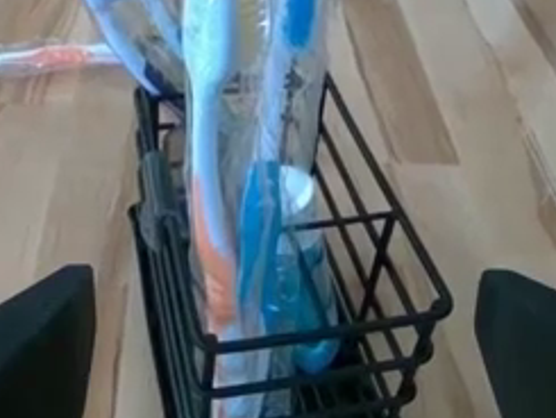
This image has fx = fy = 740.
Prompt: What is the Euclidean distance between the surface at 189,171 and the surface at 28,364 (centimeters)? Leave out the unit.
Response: 9.9

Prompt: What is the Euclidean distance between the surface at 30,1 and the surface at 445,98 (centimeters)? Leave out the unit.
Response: 29.6

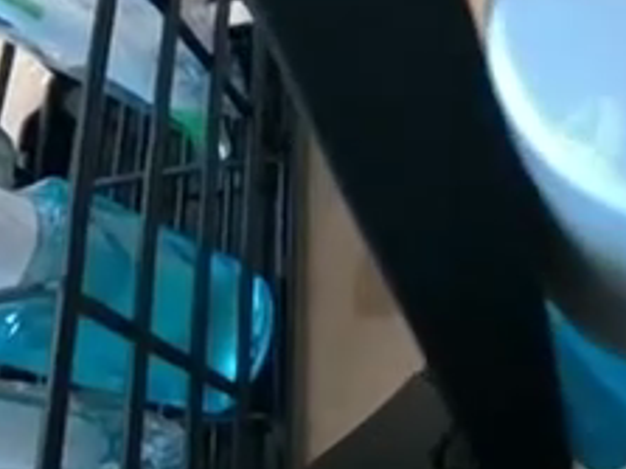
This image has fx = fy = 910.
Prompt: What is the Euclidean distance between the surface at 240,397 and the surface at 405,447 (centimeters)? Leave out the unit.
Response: 15.4

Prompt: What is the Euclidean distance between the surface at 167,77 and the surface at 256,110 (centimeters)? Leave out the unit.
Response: 5.0

